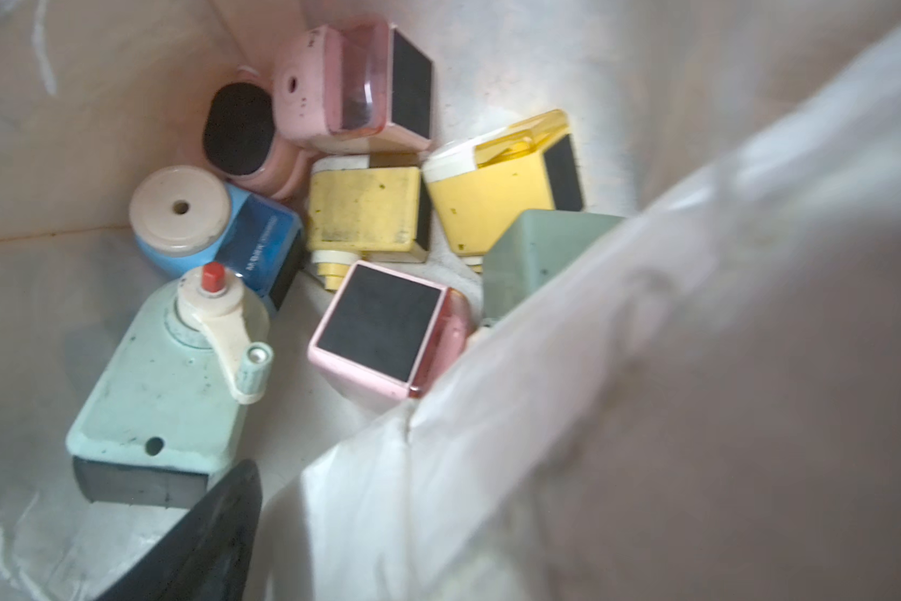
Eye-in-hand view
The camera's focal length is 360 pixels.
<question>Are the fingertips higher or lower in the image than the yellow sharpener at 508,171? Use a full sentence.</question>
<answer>The fingertips are lower in the image.</answer>
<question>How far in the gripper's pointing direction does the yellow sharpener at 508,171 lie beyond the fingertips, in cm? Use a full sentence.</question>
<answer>The yellow sharpener at 508,171 lies ahead of the gripper tips, along the gripper axis, by 11.8cm.</answer>
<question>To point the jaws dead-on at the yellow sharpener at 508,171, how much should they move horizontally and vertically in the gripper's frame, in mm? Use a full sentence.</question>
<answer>Aligning the claw with the yellow sharpener at 508,171 in the tool frame takes 50mm to the right and 52mm up.</answer>
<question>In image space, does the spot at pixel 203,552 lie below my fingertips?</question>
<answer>Yes.</answer>
